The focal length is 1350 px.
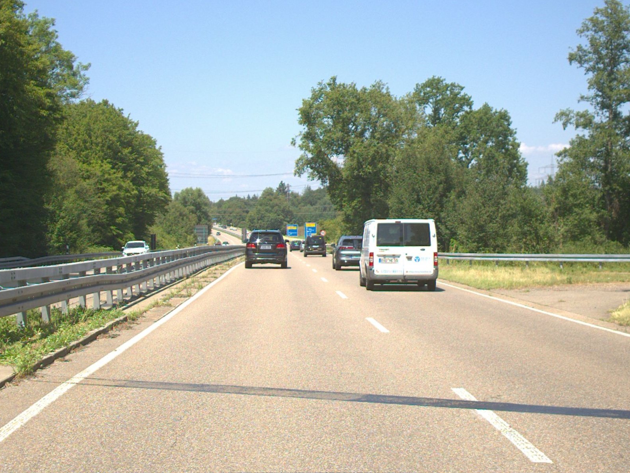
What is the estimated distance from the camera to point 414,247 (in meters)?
35.8

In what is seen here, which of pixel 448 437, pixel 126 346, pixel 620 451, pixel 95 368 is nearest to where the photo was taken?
pixel 620 451

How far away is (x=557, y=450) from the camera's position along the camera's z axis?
9.38 metres

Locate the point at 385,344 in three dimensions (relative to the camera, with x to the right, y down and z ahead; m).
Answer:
(0.97, 1.48, 18.65)

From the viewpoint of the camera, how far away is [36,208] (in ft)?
261

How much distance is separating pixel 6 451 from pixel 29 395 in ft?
9.84

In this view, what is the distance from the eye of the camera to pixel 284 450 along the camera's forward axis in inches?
367

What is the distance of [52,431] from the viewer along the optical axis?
33.0 ft

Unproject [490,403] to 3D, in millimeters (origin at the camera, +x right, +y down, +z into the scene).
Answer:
(1567, 1475, 12083)

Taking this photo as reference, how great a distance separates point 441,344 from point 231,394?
6664 millimetres

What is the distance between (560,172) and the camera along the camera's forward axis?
74281 mm

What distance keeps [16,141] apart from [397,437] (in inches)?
2563

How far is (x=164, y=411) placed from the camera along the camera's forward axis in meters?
11.3

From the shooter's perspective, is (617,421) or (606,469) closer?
(606,469)

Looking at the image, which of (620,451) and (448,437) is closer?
(620,451)

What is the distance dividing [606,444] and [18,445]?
4.18 m

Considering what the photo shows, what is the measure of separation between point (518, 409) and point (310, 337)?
8.52 m

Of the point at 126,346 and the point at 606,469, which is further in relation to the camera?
the point at 126,346

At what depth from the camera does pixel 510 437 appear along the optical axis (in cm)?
998

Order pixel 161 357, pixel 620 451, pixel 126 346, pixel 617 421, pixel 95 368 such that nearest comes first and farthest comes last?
pixel 620 451
pixel 617 421
pixel 95 368
pixel 161 357
pixel 126 346

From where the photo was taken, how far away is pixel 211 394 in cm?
1248

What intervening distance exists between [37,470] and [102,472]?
1.39 feet

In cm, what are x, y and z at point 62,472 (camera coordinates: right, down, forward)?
(-157, 146, 839)
